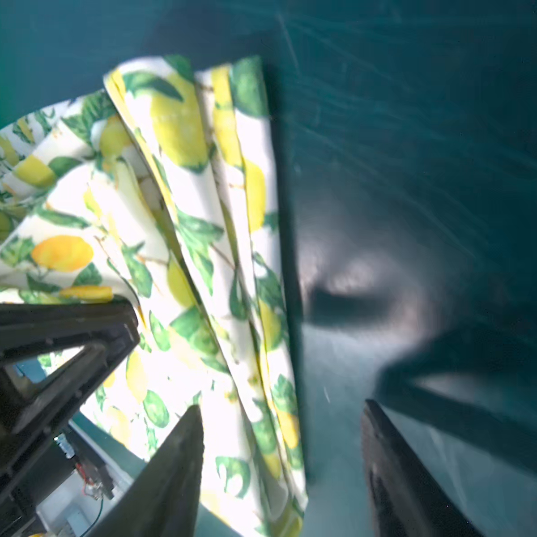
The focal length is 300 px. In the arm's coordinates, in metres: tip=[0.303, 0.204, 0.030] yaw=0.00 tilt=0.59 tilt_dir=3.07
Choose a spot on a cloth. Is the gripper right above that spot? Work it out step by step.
Cloth: at (119, 200)
Where the gripper would land: (317, 387)
Error right in the picture: about -0.061 m
Error up in the picture: about 0.061 m
Picture right, in the arm's axes = (cos(yaw), sin(yaw)) = (cos(0.00), sin(0.00)) = (1.000, 0.000)
Picture up, in the arm's axes = (-sin(yaw), cos(yaw)) = (0.000, 1.000)
Move = error right * picture right + error up * picture up = -0.061 * (1.000, 0.000) + 0.061 * (0.000, 1.000) = (-0.061, 0.061) m
Goal = tip + move = (0.303, 0.204) + (-0.061, 0.061) = (0.242, 0.265) m
Distance to move = sqrt((-0.061)^2 + 0.061^2) = 0.086 m
Lined up (within 0.02 m)? 0.086 >= 0.02, so no
